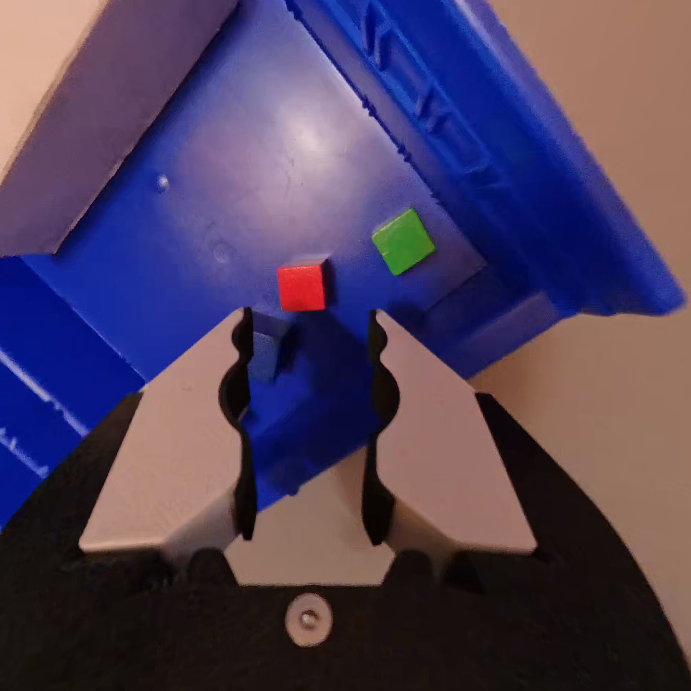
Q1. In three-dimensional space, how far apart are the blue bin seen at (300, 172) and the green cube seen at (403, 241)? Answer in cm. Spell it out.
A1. six centimetres

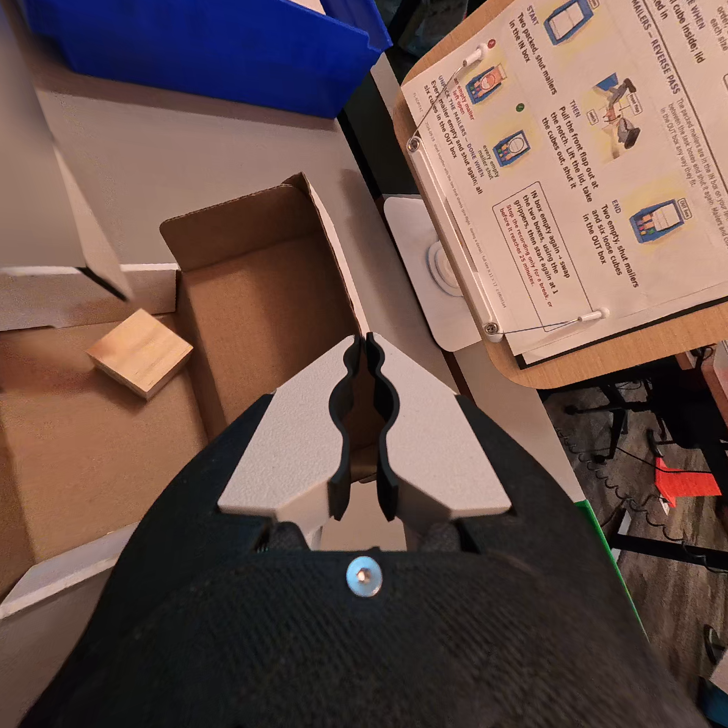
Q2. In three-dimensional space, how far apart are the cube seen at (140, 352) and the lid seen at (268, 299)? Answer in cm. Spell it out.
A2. eight centimetres

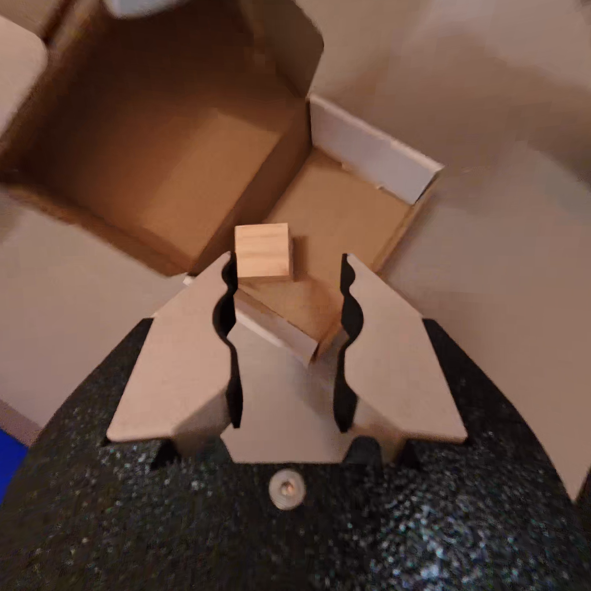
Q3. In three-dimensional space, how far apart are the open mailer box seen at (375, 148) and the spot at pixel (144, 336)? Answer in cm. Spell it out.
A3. nineteen centimetres

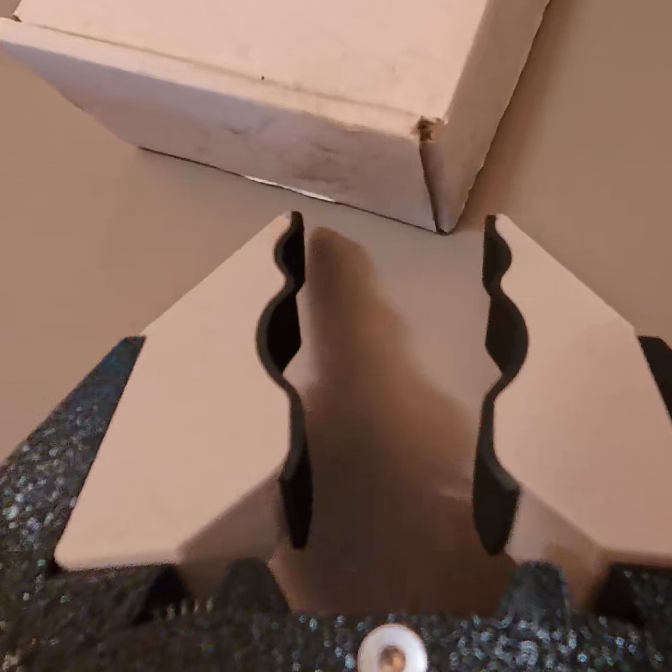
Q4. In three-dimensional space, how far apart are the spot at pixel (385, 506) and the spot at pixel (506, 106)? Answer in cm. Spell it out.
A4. eleven centimetres

